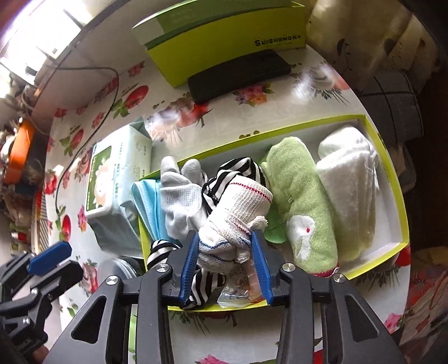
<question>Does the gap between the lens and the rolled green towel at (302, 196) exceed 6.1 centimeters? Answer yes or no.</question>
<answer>yes</answer>
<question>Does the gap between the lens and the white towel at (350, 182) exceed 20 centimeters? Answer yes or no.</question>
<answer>no</answer>
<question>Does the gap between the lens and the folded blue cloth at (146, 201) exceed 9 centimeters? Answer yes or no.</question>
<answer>yes</answer>
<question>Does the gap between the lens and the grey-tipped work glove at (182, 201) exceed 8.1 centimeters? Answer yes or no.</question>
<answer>yes</answer>
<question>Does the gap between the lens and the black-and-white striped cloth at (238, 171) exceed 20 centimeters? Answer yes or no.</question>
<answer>no</answer>
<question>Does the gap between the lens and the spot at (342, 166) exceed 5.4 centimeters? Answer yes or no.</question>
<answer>yes</answer>
